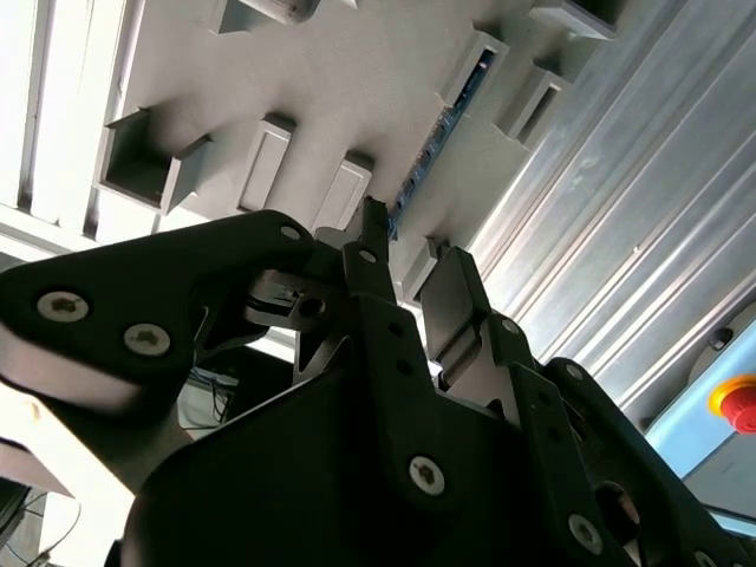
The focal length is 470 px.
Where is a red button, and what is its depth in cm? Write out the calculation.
Location: (738, 404)
Endpoints: (738, 389), (738, 430)
Size in the image = 430 - 389 = 41 px
Physical size ≈ 2.6 cm
Distance from the camera = focal length · physical size / size in the image = 470 · 2.6 / 41 = 29.8 cm
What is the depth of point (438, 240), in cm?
28.8
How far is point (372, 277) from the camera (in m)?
0.11
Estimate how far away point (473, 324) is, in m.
0.13
